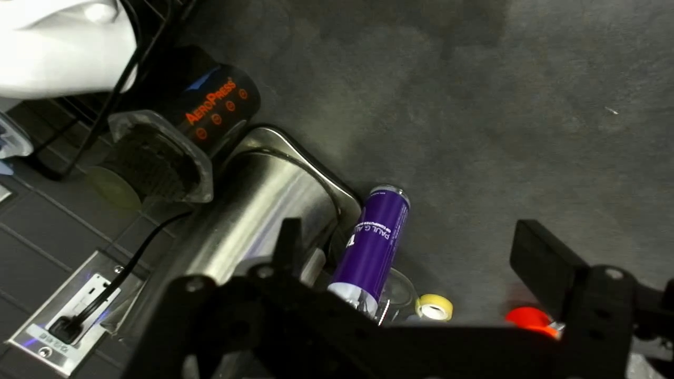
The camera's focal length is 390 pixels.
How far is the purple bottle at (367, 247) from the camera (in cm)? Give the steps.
True size ≈ 4.6 cm
Edges: (347, 242), (394, 255)
Size in the image = √((394 - 347)² + (255 - 242)²) = 49 px
Distance = focal length · true size / size in the image = 390 · 4.6 / 49 = 36.6 cm
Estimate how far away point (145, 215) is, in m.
0.48
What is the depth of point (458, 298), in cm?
51.1
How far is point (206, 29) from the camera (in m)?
0.38
